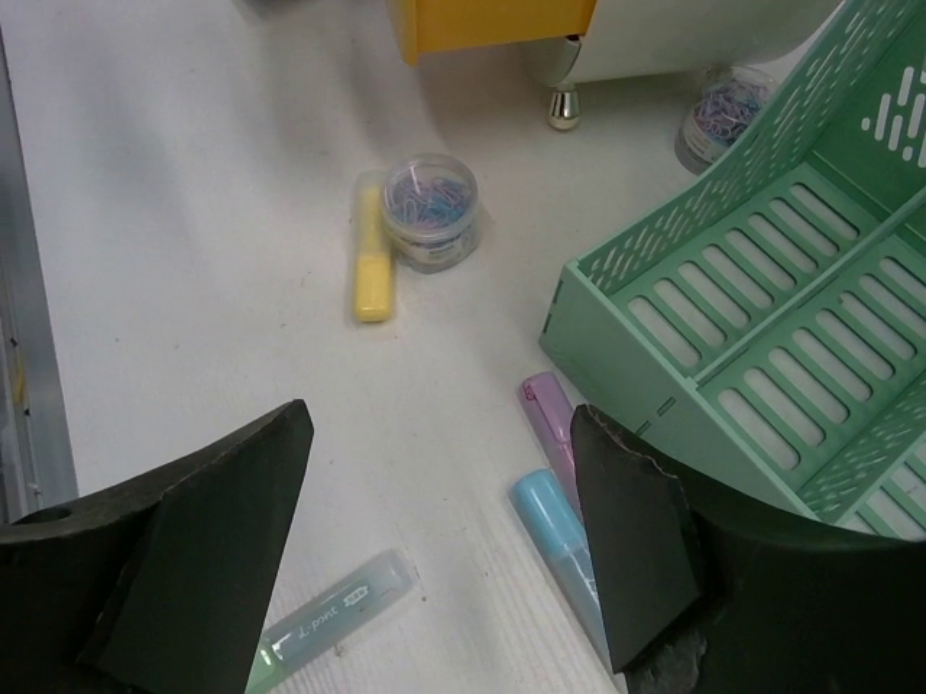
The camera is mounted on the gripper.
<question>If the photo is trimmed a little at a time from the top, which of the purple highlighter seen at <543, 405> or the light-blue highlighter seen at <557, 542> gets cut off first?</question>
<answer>the purple highlighter</answer>
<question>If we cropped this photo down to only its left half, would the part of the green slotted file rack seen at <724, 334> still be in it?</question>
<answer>no</answer>
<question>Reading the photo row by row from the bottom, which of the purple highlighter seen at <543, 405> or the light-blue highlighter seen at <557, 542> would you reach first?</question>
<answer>the light-blue highlighter</answer>
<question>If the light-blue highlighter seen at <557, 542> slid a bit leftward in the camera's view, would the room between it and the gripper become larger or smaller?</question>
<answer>smaller</answer>
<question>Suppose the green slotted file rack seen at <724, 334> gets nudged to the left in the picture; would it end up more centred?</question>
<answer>yes</answer>
